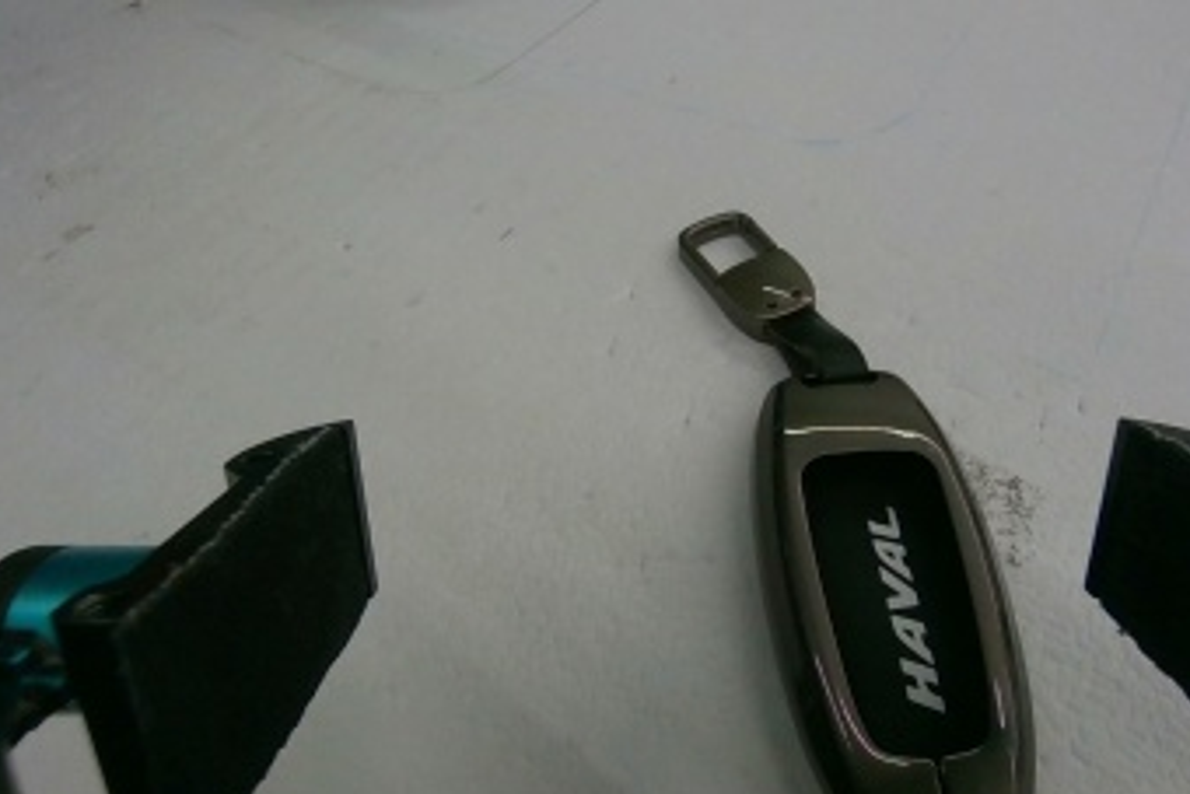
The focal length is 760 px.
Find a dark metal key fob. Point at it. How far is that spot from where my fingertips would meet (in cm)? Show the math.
Where the fingertips would meet: pixel (706, 463), depth ~ 11.2 cm
Dark metal key fob: pixel (887, 603), depth ~ 13.1 cm
Ahead = object depth - fingertip depth = 13.1 - 11.2 = 1.9 cm
Right of the fingertips ~ 3.3 cm
Down from the fingertips ~ 2.5 cm
Distance = sqrt(ahead**2 + right**2 + down**2) = sqrt(1.9**2 + 3.3**2 + 2.5**2) = 4.6 cm
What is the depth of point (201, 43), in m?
0.282
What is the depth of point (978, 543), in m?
0.132
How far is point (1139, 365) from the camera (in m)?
0.174
